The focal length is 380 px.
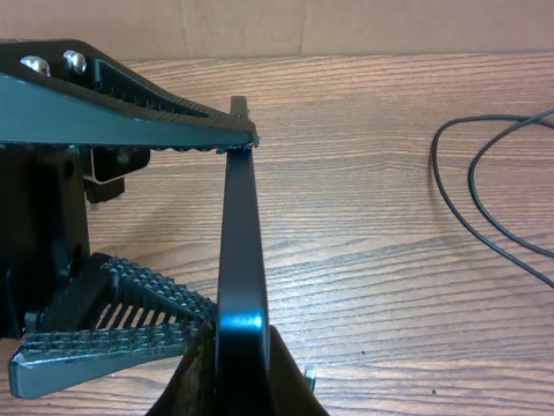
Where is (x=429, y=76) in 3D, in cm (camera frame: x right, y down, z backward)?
(19.3, -16.6, -48.8)

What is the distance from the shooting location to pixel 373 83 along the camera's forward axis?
1.574 ft

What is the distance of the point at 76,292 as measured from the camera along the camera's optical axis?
0.148m

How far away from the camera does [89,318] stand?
0.143 meters

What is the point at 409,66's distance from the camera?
1.621 ft

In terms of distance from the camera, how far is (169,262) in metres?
0.371

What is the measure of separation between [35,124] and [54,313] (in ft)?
0.271

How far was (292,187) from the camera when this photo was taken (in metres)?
0.413

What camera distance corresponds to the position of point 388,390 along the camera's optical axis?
0.336 metres

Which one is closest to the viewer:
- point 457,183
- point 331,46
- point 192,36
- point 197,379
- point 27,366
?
point 197,379

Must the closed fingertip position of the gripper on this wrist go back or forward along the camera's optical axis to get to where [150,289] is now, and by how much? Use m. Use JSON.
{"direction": "forward", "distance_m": 0.063}

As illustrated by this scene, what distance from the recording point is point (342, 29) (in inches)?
18.32

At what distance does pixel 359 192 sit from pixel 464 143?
143mm

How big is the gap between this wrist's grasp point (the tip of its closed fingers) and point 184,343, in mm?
50

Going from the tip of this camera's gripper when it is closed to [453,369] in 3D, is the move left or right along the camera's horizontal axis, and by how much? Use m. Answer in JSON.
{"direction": "right", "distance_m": 0.164}

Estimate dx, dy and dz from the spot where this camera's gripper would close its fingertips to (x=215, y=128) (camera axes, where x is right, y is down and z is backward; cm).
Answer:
(-1.0, -5.7, -0.9)

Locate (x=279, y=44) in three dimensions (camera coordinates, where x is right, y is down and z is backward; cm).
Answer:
(0.3, -20.8, -47.6)

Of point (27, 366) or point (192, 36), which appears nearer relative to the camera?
point (27, 366)

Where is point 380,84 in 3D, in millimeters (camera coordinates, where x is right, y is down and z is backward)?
(129, -154, -479)

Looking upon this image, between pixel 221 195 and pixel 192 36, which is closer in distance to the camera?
pixel 221 195

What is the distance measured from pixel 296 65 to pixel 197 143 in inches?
16.59

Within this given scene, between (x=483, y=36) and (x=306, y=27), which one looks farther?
(x=483, y=36)

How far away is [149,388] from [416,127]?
398mm

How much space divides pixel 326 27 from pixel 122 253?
0.355 m

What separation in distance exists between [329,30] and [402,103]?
126mm

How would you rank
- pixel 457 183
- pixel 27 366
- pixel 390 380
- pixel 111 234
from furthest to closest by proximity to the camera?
pixel 457 183 > pixel 111 234 > pixel 390 380 > pixel 27 366

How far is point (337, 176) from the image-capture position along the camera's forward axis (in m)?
0.421
